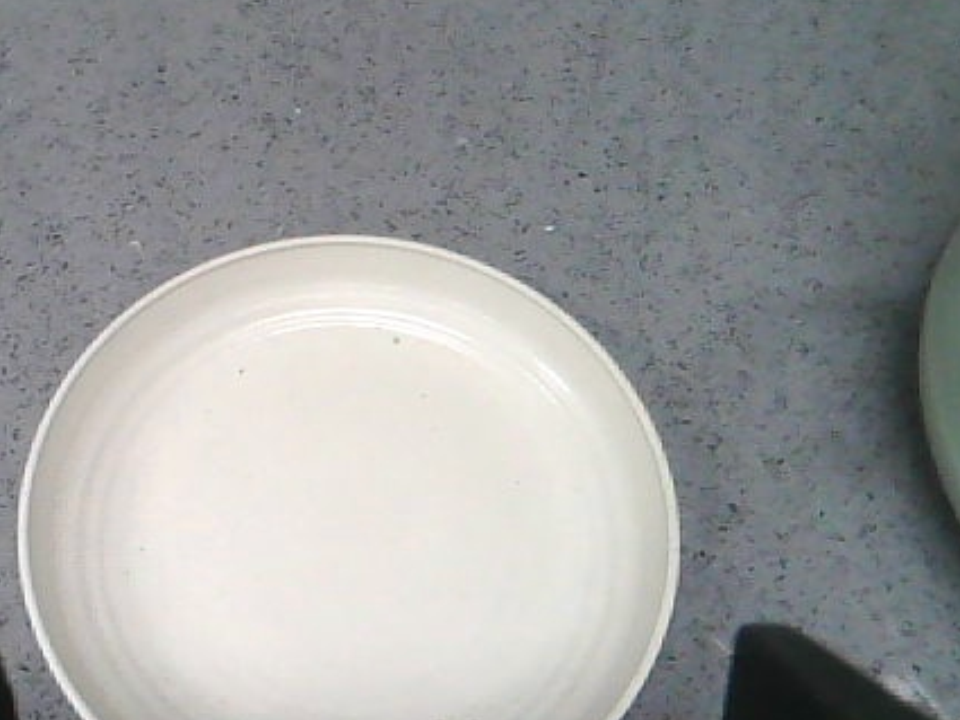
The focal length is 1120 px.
[request] Fingertips to the bare white plate: how far?
[reply] 0.227 m
